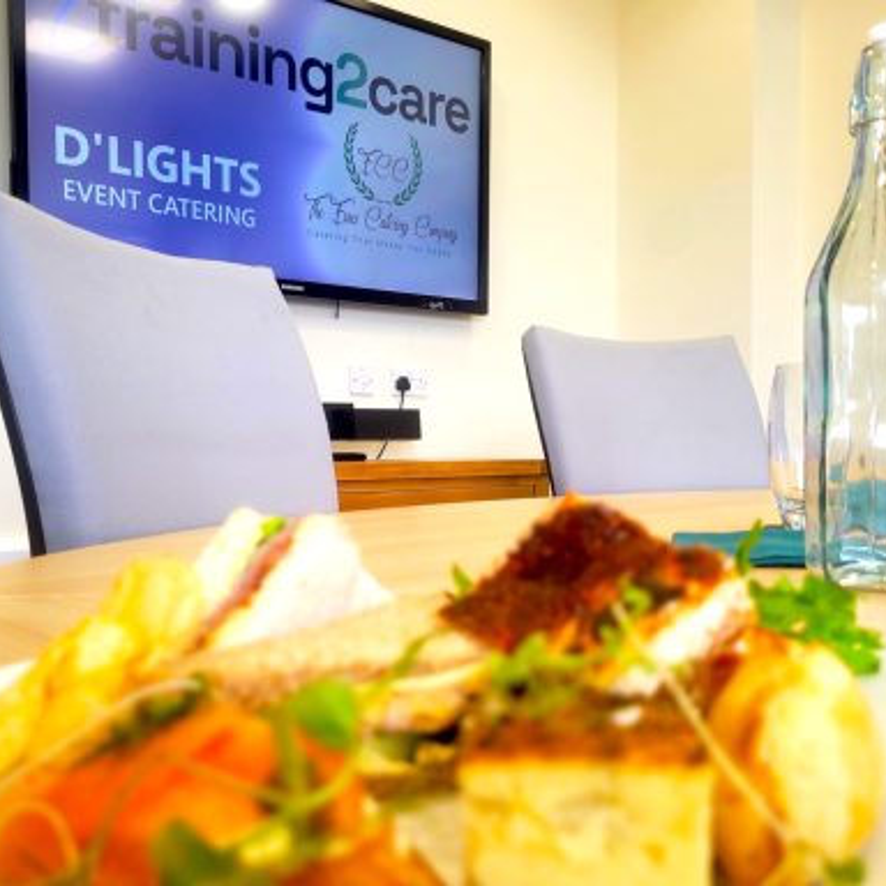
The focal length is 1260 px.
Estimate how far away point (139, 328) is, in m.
0.86
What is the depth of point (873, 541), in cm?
57.6
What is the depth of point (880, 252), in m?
0.58
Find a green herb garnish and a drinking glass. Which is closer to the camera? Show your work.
Green herb garnish: at (820, 619), depth ≈ 43.5 cm
Drinking glass: at (787, 441), depth ≈ 72.7 cm
Comparison: 43.5 < 72.7
Answer: green herb garnish
